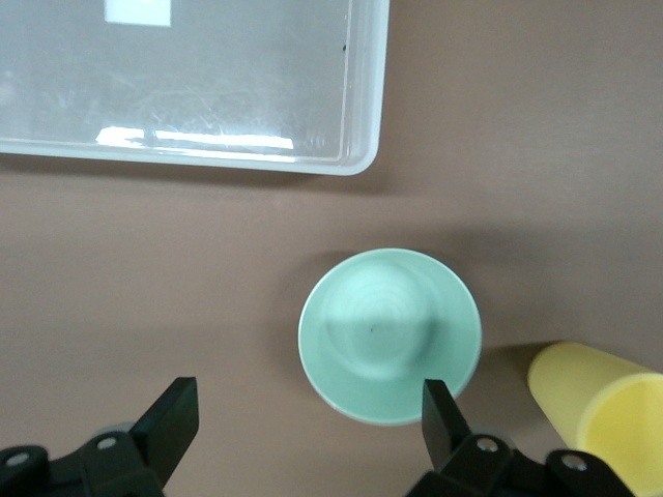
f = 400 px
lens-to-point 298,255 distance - 29.7 cm
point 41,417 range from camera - 31.4 cm
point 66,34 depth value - 27.6 cm
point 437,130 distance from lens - 28.6 cm
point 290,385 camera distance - 31.1 cm
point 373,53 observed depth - 19.3 cm
